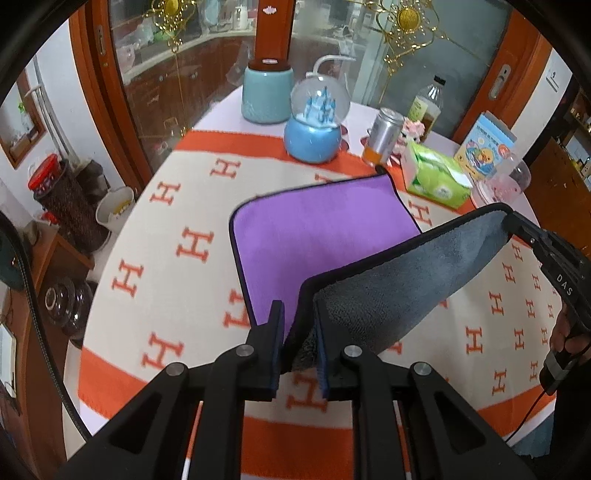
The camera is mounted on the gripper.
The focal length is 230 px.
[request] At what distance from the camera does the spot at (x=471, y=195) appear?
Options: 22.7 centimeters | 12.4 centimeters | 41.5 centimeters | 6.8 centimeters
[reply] 41.5 centimeters
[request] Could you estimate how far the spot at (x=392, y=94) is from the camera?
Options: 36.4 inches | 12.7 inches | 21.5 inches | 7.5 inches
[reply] 21.5 inches
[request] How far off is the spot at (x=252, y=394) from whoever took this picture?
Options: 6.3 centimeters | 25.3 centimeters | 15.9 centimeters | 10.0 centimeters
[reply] 6.3 centimeters
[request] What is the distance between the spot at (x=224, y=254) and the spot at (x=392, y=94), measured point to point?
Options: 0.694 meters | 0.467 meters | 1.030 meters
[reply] 0.694 meters
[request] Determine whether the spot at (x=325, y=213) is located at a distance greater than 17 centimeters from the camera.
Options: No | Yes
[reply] Yes
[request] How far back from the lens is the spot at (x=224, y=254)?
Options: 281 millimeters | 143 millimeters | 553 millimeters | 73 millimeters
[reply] 281 millimeters
